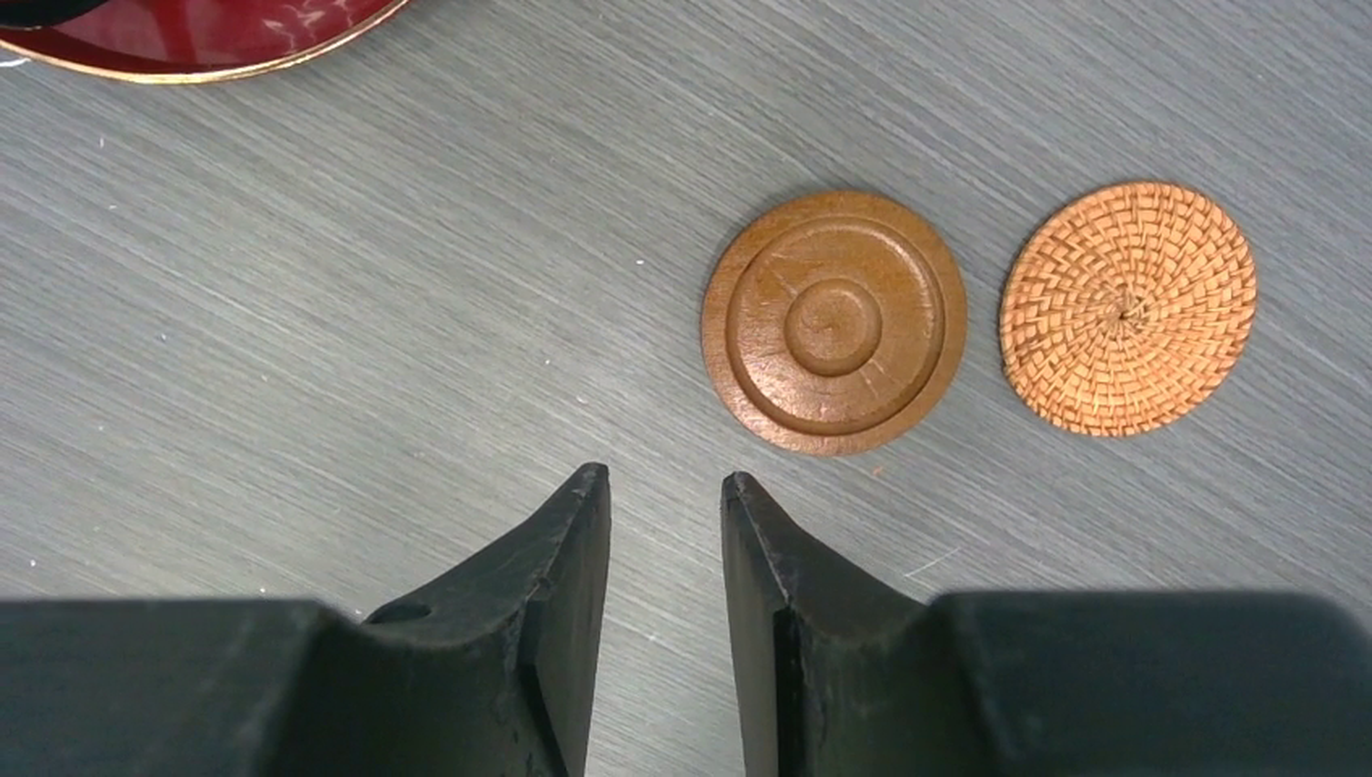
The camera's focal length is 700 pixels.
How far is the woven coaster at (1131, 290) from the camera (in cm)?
29.7
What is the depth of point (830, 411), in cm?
29.8
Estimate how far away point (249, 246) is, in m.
0.287
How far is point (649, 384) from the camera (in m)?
0.303
